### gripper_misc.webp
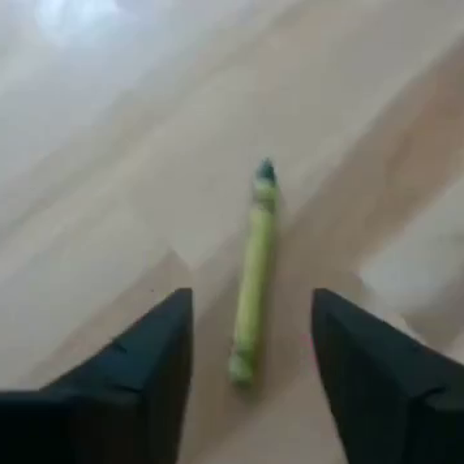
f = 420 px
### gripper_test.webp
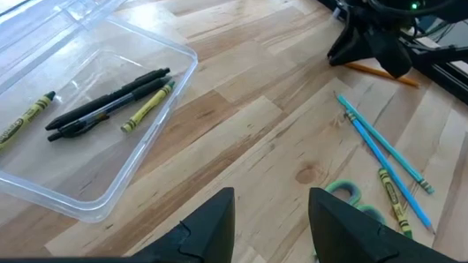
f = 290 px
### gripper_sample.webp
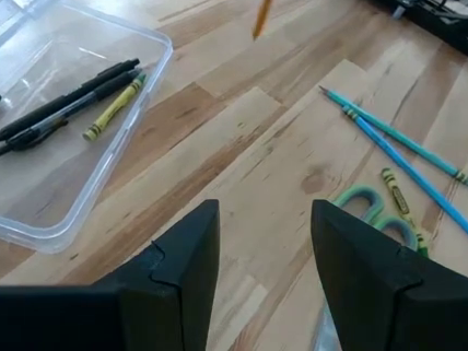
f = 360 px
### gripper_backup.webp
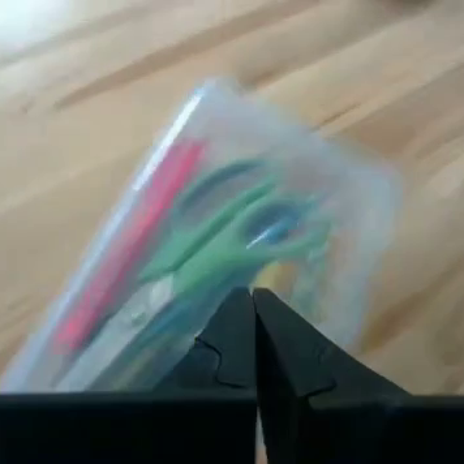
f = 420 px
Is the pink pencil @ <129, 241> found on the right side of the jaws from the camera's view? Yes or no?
no

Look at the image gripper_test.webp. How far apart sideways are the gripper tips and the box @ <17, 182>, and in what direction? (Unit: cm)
19.5 centimeters to the left or so.

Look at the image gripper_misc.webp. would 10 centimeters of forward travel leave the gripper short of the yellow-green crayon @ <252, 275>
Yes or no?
no

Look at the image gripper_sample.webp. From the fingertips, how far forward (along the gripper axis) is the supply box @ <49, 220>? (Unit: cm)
About 11.3 centimeters.

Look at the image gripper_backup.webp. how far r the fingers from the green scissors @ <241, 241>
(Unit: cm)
The gap is 13.8 centimeters.

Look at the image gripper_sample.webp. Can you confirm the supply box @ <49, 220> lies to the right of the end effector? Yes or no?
no

